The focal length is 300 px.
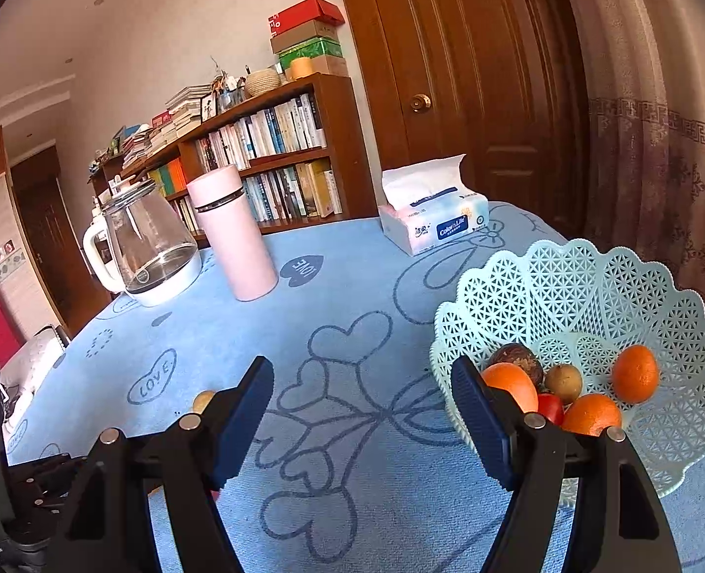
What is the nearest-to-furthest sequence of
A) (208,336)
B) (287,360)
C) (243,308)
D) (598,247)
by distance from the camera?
(287,360) < (208,336) < (243,308) < (598,247)

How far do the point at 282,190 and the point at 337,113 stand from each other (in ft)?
1.339

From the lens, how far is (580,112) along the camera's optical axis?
2.246 ft

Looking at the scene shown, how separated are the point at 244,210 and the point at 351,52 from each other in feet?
3.279

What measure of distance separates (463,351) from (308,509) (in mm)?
143

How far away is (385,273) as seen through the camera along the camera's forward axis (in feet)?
1.128

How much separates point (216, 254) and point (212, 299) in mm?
77

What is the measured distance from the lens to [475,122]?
888 millimetres

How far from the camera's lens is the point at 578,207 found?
86.3 cm

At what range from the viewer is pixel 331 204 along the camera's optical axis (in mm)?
1109

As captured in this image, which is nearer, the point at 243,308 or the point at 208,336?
the point at 208,336

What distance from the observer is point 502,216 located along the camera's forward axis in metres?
0.398

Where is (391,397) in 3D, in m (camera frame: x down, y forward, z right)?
(0.079, 0.205, 0.027)

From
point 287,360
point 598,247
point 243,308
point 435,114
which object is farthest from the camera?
point 435,114

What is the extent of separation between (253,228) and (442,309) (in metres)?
0.251

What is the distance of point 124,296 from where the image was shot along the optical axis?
1.541 ft

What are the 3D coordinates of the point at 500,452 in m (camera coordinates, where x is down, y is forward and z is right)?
(0.044, 0.065, 0.039)

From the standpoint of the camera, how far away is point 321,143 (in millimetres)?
998

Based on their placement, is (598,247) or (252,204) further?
(252,204)

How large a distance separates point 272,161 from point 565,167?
110.0cm

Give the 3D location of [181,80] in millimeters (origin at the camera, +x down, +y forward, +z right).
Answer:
(-1126, 1184, -951)

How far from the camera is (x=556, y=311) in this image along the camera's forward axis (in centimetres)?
21.3

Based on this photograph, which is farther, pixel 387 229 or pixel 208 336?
pixel 387 229
